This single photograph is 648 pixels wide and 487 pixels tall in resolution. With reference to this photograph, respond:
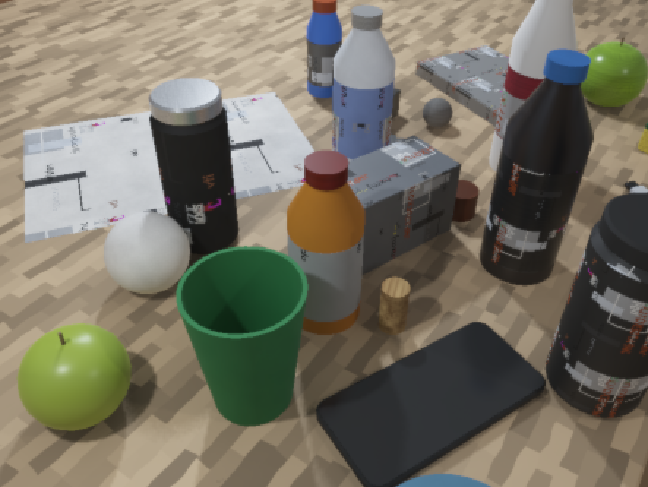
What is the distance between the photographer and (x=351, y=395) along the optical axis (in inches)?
17.16

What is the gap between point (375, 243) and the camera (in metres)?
0.524

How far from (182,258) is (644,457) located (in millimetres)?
359

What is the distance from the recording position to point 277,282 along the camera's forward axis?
41.8 centimetres

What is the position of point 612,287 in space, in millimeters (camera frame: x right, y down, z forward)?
(169, 26, 362)

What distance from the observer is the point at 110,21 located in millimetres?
977

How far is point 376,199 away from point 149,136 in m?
0.333

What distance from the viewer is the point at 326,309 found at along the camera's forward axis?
0.470 m

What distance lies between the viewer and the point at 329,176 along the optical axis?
0.408 m

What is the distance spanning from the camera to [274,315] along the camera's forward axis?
435 mm

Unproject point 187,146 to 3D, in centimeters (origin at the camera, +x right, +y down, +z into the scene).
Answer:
(-10.4, -7.4, 48.1)

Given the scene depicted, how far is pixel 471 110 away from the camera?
76.4 cm

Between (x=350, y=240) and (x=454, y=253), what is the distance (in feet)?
0.534

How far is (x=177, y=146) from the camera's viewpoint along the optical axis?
1.578ft

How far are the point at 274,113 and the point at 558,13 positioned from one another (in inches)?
13.57

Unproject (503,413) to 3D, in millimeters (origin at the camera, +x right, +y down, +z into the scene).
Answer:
(123, 116, 426)
